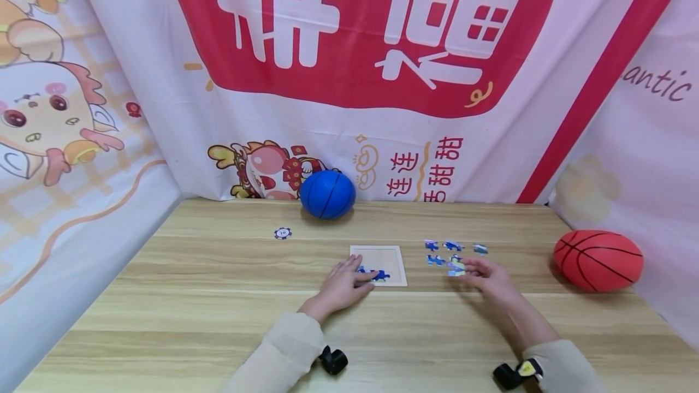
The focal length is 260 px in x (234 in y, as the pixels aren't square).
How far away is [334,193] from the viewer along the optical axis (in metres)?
0.590

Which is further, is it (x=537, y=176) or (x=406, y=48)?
(x=537, y=176)

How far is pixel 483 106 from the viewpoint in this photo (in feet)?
1.899

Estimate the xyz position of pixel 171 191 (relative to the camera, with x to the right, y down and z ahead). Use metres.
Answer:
(-0.465, -0.013, 0.666)

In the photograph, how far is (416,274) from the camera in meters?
0.534

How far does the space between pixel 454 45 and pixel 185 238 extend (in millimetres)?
714

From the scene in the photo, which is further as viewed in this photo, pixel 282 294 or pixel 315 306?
pixel 282 294

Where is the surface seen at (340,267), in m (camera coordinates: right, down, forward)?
(-0.028, 0.158, 0.525)

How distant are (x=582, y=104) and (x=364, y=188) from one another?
1.736 ft

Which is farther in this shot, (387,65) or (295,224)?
(295,224)

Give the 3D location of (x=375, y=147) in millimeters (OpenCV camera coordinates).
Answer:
(49, -133, 644)

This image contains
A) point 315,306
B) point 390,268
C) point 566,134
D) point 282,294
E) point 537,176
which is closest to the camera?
point 315,306

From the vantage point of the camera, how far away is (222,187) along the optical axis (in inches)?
27.43

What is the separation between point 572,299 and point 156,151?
0.956 metres

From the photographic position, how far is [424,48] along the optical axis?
1.659 ft

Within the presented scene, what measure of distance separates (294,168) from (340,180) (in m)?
0.154

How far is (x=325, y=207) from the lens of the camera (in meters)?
0.592

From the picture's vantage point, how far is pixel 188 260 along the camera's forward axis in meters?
0.544

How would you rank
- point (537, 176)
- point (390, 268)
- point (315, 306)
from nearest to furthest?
point (315, 306), point (390, 268), point (537, 176)

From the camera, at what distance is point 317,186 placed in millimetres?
595

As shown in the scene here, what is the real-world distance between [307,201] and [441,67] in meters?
0.418

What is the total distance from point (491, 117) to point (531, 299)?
16.75 inches

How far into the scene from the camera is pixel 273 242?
59.2 cm
